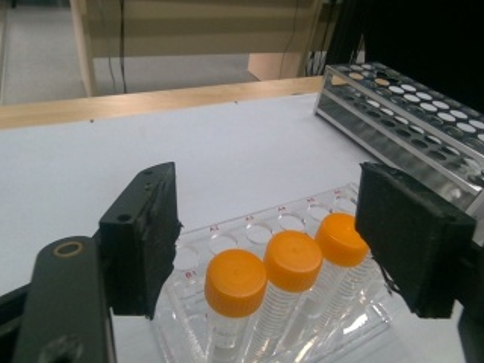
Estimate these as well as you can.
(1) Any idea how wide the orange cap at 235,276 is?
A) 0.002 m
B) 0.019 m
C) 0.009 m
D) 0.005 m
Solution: B
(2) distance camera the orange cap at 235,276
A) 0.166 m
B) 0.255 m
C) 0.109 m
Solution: C
